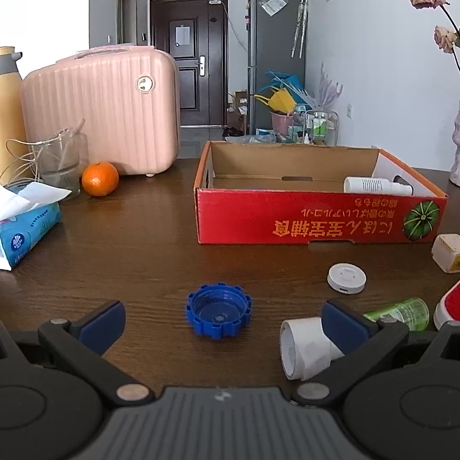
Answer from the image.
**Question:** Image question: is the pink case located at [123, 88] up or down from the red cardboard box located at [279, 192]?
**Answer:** Up

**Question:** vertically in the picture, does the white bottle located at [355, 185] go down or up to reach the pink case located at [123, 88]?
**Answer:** Up

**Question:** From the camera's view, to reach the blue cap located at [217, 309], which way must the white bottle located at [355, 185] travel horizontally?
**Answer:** Left

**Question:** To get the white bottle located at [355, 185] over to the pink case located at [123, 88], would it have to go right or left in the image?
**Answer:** Left

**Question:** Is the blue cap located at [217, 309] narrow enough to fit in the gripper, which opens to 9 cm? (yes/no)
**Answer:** Yes

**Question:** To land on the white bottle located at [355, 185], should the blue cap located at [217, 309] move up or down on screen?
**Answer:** Up

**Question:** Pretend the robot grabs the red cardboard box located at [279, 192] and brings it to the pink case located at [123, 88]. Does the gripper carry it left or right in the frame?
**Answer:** Left

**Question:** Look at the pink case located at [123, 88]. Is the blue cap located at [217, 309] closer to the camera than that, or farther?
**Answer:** Closer

